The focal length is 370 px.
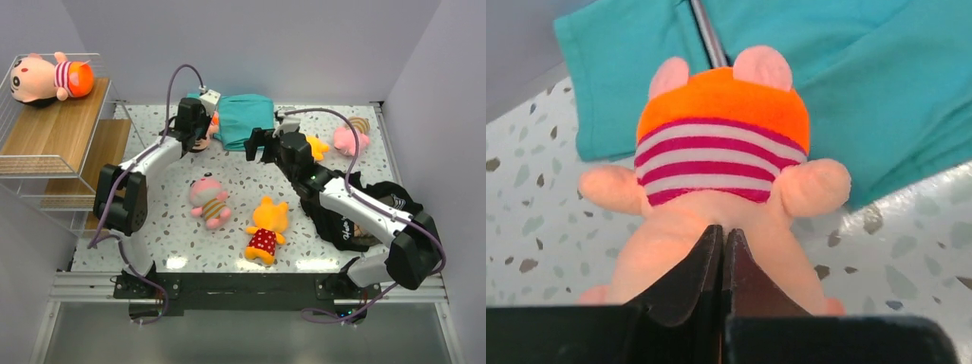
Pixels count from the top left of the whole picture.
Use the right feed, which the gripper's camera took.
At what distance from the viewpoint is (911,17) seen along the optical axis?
0.240m

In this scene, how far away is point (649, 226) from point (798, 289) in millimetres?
67

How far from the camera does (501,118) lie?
393 millimetres

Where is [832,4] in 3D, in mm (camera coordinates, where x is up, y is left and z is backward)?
(134, -78, -271)

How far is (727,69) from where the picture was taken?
0.177 meters

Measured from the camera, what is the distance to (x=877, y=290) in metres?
0.265

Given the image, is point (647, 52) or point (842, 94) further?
point (647, 52)

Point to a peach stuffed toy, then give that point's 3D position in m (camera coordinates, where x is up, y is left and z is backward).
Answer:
[721, 148], at (0.015, 0.003, -0.163)

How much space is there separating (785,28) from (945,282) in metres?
0.218

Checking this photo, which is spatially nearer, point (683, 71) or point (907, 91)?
point (683, 71)

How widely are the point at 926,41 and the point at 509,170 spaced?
15.29 inches

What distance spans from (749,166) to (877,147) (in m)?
0.122

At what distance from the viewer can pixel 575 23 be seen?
35.0 cm

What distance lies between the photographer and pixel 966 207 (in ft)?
0.843

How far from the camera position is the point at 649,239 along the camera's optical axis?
15.4 cm

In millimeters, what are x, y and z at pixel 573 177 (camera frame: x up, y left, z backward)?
(4, 146, -355)

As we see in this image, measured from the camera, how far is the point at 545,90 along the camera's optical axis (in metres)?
0.383
